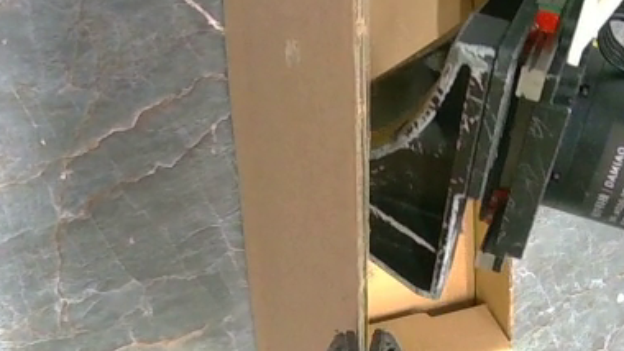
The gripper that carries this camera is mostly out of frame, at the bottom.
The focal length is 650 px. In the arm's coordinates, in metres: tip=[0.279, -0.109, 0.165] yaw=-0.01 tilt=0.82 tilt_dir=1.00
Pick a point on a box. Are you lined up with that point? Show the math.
Box: at (332, 0)
Where the gripper would land, going straight down: (190, 247)
Gap right in the picture ~ -0.005 m, after correcting for the viewing angle (in raw pixels, the point is right of the landing spot)
Gap up in the picture ~ 0.076 m
Picture right, in the arm's axes = (cos(yaw), sin(yaw)) = (cos(-0.01), sin(-0.01)) = (1.000, -0.010)
Picture up, in the arm's axes = (-sin(yaw), cos(yaw)) = (0.010, 1.000)
Move = gap right * picture right + gap up * picture up = -0.005 * (1.000, -0.010) + 0.076 * (0.010, 1.000) = (-0.004, 0.076) m
Goal = tip + move = (0.279, -0.109) + (-0.004, 0.076) = (0.275, -0.033) m
Distance to move = sqrt((-0.004)**2 + 0.076**2) = 0.076 m
Lined up (within 0.02 m)? 0.076 >= 0.02, so no
